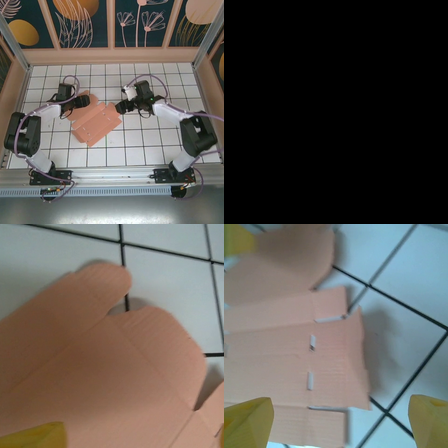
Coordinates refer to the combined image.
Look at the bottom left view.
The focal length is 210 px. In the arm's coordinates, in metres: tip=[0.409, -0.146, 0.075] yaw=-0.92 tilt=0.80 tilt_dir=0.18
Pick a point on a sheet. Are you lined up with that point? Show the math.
Sheet: pixel (103, 403)
Going straight down, the gripper lands at: (103, 422)
Error right in the picture: about 0.000 m
Error up in the picture: about 0.014 m
Picture right, in the arm's axes = (cos(yaw), sin(yaw)) = (cos(-0.92), sin(-0.92)) = (0.606, -0.796)
Picture up, in the arm's axes = (-sin(yaw), cos(yaw)) = (0.796, 0.606)
Move = error right * picture right + error up * picture up = 0.000 * (0.606, -0.796) + 0.014 * (0.796, 0.606) = (0.011, 0.008) m
Goal = tip + move = (0.409, -0.146) + (0.011, 0.008) = (0.420, -0.138) m
Distance to move = sqrt(0.011^2 + 0.008^2) = 0.014 m
Lined up (within 0.02 m)? 0.014 < 0.02, so yes
